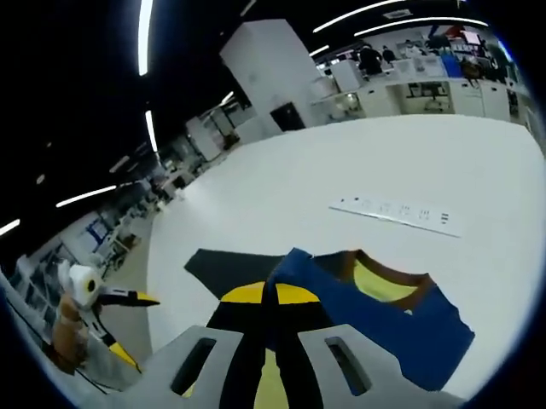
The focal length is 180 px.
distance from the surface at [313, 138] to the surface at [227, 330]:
915 millimetres
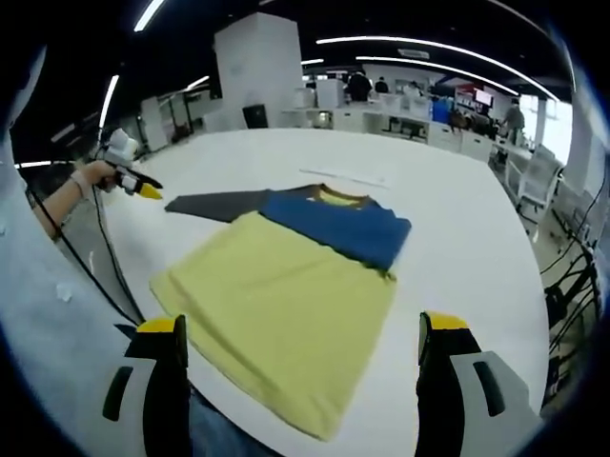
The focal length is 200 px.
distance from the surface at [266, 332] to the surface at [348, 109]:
2481 millimetres
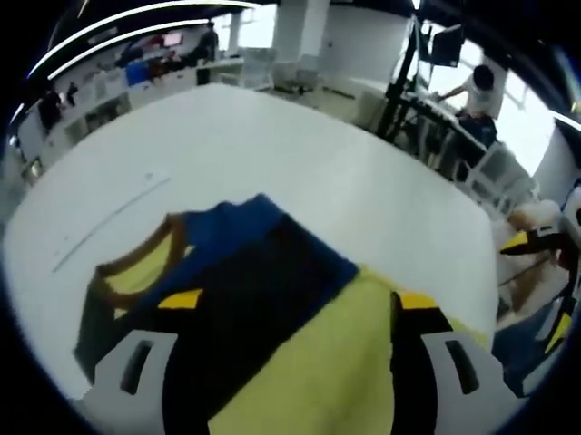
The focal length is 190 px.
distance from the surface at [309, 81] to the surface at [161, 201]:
3151 millimetres
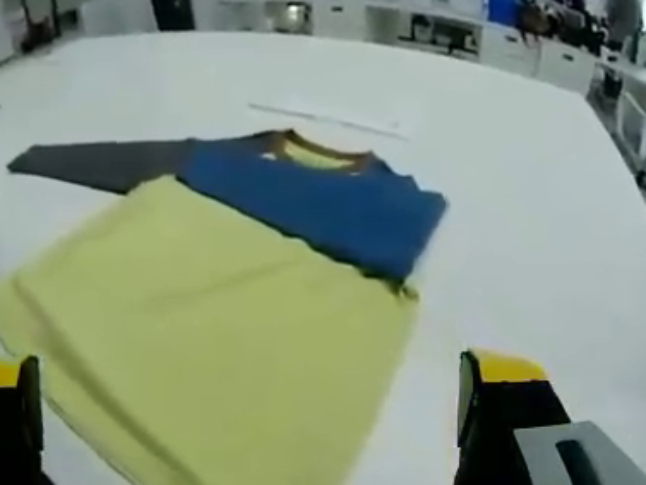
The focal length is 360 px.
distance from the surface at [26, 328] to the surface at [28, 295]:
40 millimetres
